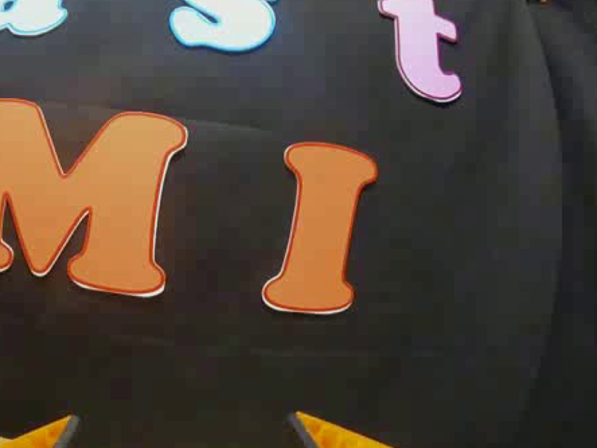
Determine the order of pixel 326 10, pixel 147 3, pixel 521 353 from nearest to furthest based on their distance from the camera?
pixel 147 3 → pixel 326 10 → pixel 521 353

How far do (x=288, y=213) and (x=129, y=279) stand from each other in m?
0.257

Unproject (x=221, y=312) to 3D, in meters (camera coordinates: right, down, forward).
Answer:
(-0.111, 0.149, 0.618)

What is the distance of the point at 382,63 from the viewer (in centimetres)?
70.3

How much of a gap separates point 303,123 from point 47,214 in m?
0.414

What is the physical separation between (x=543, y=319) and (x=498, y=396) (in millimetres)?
204

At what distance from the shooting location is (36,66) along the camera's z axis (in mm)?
540

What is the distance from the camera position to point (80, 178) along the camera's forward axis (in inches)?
21.63

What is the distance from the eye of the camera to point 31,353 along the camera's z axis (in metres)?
0.537

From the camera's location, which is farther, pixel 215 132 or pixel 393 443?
pixel 393 443

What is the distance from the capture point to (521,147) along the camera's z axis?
0.792m

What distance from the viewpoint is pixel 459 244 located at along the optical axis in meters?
0.739

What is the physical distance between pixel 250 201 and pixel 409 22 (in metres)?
0.502

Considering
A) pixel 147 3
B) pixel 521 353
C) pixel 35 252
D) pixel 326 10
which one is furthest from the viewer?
pixel 521 353

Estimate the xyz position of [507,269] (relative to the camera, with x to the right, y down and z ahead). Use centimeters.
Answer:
(41.8, 9.6, 77.5)

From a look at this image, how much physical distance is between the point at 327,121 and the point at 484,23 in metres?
0.506

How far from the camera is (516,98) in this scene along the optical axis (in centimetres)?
79.7

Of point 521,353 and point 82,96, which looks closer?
point 82,96

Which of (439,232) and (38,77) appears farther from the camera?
(439,232)

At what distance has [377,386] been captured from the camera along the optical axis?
2.302 ft

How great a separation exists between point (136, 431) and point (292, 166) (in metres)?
0.545

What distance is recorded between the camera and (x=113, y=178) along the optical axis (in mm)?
564

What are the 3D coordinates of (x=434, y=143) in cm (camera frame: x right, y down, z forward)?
(24.7, -15.7, 72.7)
